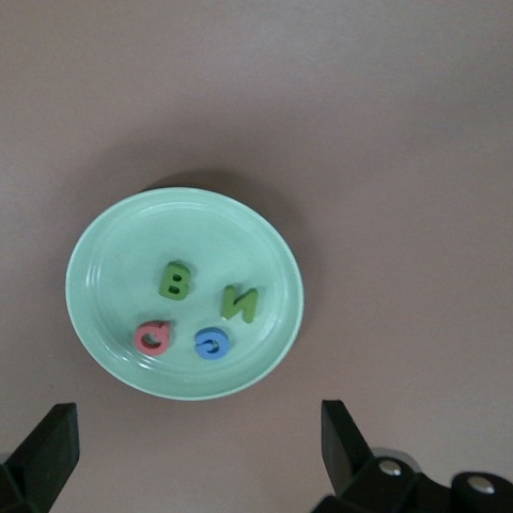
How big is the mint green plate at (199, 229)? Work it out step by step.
Real size: about 19.8 cm
Opposite edges: (66, 293), (302, 293)
Apparent size = 302 - 66 = 236 px
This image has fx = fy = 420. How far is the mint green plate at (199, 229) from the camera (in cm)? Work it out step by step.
Distance from the camera = focal length * real size / apparent size = 420 * 19.8 / 236 = 35.2 cm
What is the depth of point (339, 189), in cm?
33.0
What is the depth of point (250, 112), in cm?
31.2
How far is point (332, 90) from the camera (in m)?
0.30
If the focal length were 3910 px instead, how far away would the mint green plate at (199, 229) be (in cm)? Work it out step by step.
Distance from the camera = focal length * real size / apparent size = 3910 * 19.8 / 236 = 328.0 cm
